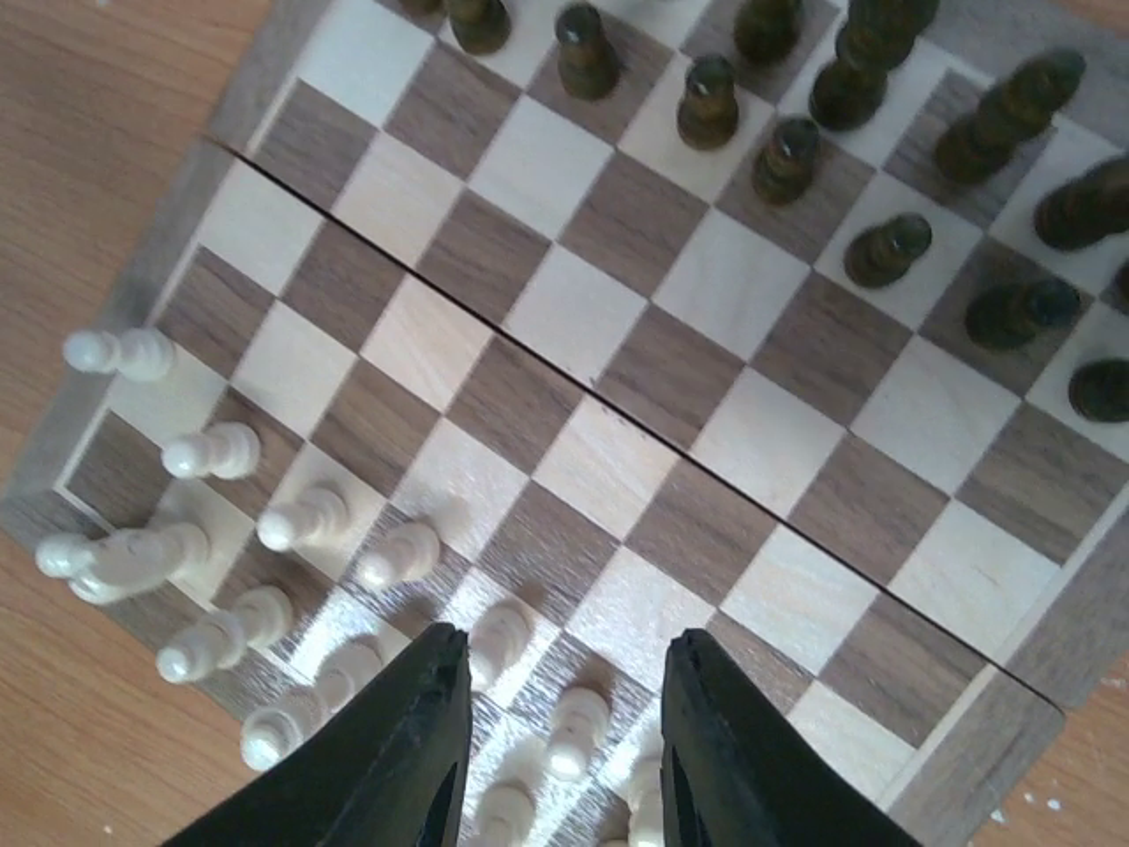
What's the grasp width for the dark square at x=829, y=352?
Around 29 mm across.
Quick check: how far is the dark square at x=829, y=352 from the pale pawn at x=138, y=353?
The distance is about 193 mm.
